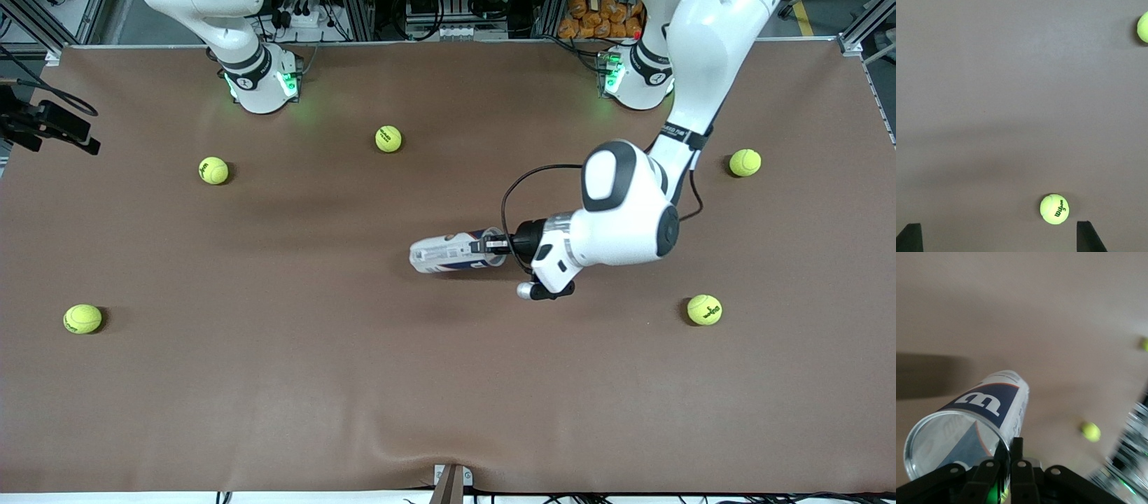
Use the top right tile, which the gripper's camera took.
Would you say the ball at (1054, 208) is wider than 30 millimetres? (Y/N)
Y
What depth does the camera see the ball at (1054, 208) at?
60.0 centimetres.
